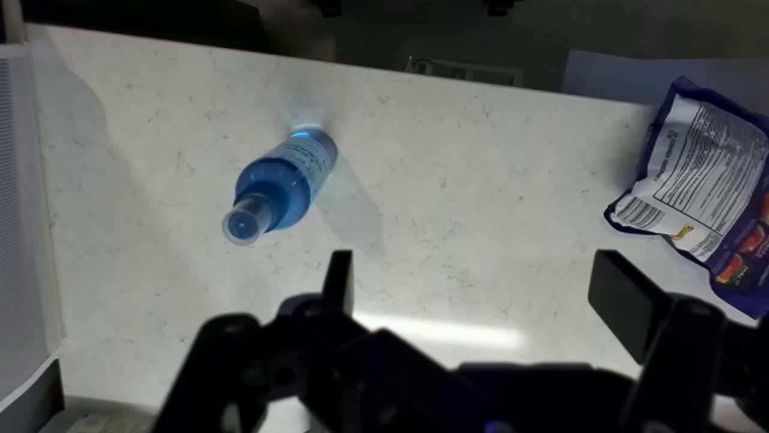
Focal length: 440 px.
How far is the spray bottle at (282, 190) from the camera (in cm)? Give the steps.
Actual size ≈ 4.5 cm
Edges: (257, 158), (302, 217)
Apparent size = √((302 - 257)² + (217 - 158)²) = 74 px
Depth = focal length · actual size / apparent size = 440 · 4.5 / 74 = 26.8 cm
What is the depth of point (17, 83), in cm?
35.1
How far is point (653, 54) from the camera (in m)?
1.308
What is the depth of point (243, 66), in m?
0.383
